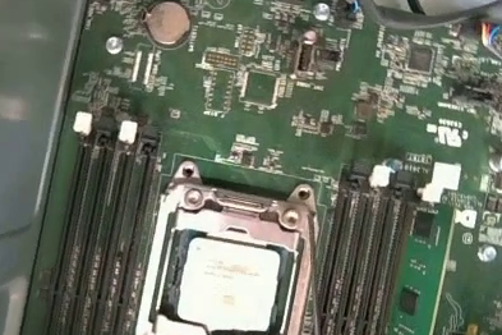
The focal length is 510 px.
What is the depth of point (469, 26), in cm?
24.5
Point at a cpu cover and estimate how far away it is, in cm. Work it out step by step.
Position in the image: (240, 215)
Edges: (147, 265), (308, 293)
Size in the image = sqrt((308 - 147)^2 + (293 - 265)^2) = 163 px
Physical size: about 7.7 cm
Distance = focal length * physical size / size in the image = 510 * 7.7 / 163 = 24.1 cm
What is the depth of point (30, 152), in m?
0.211
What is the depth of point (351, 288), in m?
0.239
